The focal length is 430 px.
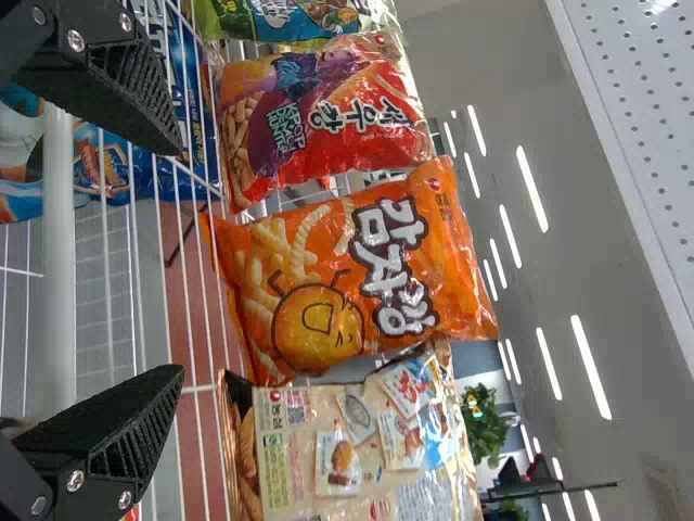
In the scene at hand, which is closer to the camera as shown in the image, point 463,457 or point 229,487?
point 229,487

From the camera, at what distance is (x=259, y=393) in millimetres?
297

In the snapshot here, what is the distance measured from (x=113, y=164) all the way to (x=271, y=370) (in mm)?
239

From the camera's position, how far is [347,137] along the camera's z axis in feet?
1.249

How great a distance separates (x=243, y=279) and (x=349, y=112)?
0.567 feet

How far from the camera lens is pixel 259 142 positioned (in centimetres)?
37.8

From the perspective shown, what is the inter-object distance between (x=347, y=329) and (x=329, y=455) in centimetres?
9.6

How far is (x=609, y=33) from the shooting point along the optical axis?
0.414 meters

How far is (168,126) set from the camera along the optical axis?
15.3 cm

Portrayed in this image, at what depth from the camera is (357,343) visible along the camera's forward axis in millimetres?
349

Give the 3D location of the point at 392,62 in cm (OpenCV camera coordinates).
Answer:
(3.9, -18.9, 41.0)

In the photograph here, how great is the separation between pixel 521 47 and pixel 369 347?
2203mm

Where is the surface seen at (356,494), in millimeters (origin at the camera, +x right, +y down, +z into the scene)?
(3, 157, 282)

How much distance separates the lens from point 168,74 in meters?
0.420

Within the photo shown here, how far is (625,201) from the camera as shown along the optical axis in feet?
1.226

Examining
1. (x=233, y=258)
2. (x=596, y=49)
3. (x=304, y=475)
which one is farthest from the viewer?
(x=596, y=49)

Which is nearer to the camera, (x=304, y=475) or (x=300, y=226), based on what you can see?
(x=304, y=475)

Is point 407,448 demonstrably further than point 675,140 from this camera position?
No

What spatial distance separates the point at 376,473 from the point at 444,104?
2369 millimetres

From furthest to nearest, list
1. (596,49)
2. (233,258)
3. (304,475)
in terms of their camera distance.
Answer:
(596,49)
(233,258)
(304,475)

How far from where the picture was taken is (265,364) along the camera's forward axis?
1.117ft

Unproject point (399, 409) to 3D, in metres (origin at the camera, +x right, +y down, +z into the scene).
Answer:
(0.036, 0.113, 0.318)

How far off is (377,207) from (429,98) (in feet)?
7.090
